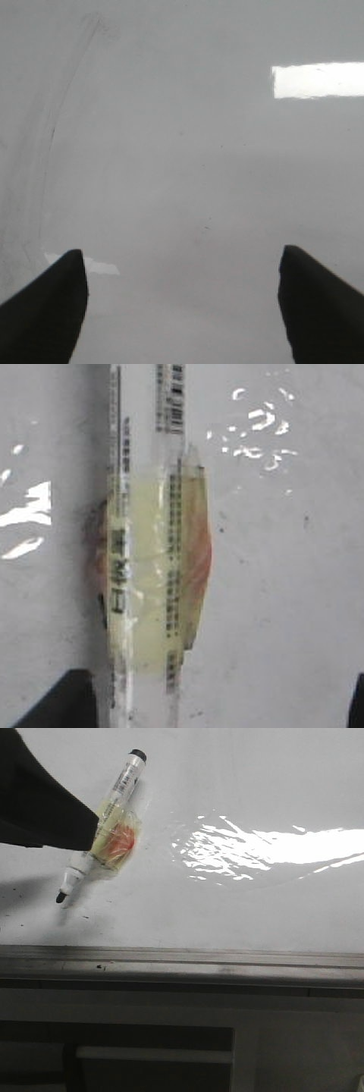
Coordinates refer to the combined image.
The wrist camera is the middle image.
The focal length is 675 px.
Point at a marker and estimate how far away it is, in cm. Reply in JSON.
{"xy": [147, 500], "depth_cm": 13.9}
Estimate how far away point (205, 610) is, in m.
0.168
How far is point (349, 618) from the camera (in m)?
0.193
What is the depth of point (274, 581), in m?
0.179
